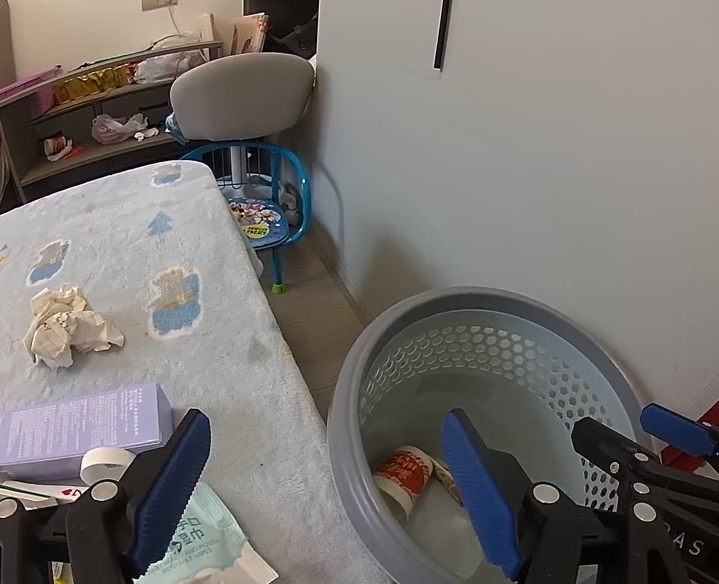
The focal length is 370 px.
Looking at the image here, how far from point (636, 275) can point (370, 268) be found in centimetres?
60.4

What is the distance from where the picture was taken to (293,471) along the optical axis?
201mm

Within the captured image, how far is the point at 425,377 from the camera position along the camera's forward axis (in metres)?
0.35

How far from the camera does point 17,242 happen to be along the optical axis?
34.7cm

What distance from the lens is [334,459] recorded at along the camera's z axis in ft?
0.62

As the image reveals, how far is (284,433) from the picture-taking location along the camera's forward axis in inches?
8.67

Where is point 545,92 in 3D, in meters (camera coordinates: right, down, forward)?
(0.211, -0.226, 0.337)

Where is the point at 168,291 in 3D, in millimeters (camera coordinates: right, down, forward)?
(-171, -3, 305)

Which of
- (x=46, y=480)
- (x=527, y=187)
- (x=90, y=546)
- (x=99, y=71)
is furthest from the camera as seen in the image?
(x=99, y=71)

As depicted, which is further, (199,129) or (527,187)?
(199,129)

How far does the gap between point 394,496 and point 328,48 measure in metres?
0.90

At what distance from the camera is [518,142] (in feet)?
1.30

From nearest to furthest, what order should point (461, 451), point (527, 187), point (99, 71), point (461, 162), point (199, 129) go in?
1. point (461, 451)
2. point (527, 187)
3. point (461, 162)
4. point (199, 129)
5. point (99, 71)

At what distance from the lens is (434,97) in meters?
0.51

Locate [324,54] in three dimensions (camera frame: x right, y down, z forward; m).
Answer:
(-0.072, -0.590, 0.785)

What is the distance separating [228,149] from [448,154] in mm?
776

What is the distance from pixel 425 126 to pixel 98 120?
1.16 metres

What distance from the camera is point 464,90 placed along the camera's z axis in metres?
0.45

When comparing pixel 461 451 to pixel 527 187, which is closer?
pixel 461 451

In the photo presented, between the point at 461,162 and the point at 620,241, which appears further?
the point at 461,162

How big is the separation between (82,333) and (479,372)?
1.203 feet

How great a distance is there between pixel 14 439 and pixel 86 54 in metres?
1.85

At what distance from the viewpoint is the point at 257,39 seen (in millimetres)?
1220
